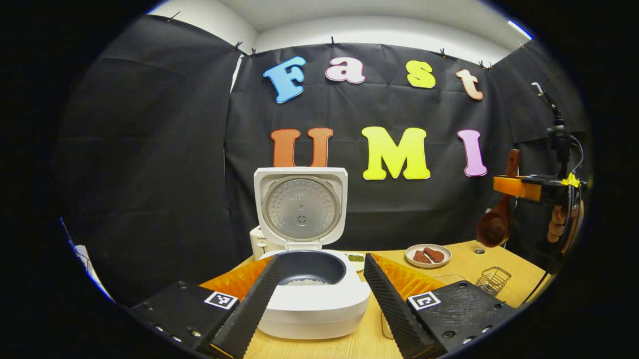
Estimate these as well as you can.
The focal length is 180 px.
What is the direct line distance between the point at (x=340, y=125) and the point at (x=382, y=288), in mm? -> about 849 millimeters
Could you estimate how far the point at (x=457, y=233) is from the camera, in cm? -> about 71.5 centimeters
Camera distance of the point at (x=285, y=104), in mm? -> about 880 millimeters
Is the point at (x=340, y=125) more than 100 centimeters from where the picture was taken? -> no
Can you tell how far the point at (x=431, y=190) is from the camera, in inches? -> about 29.5 inches
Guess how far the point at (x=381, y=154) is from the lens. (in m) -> about 0.816 meters
